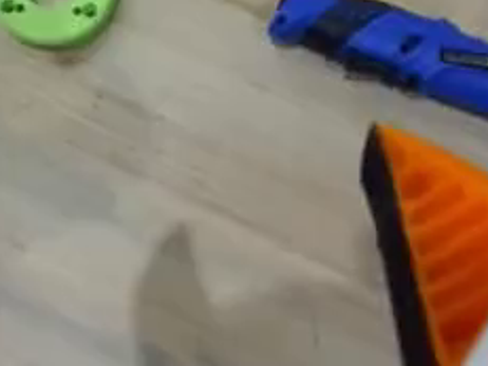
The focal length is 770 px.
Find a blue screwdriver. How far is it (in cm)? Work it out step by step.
Pixel: (413, 49)
Opposite edges: (434, 98), (458, 28)
Span in pixels = √((458 − 434)² + (98 − 28)²) = 74 px
Actual span ≈ 4.8 cm
Depth = focal length × actual span ÷ span in pixels = 770 × 4.8 ÷ 74 = 49.9 cm
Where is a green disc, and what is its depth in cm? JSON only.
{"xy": [60, 26], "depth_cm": 52.9}
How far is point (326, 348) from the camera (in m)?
0.494
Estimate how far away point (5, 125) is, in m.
0.535
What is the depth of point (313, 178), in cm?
51.8
